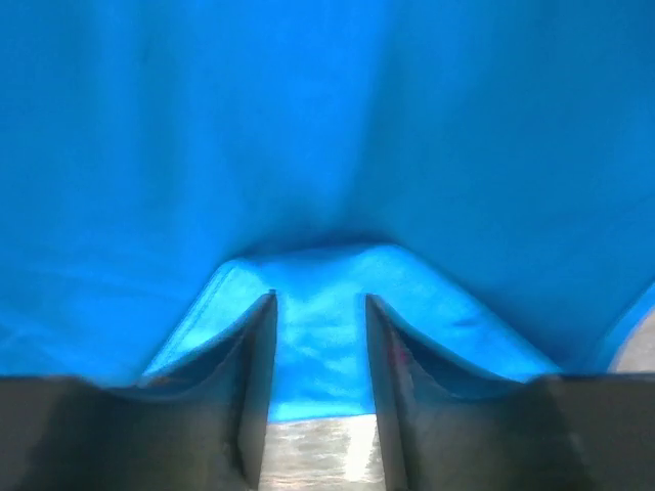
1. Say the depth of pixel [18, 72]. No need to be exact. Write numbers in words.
Seventeen centimetres
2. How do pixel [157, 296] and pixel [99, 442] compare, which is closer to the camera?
Pixel [99, 442]
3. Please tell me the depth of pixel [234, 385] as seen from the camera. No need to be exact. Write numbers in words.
Eight centimetres
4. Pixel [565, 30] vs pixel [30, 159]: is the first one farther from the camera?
No
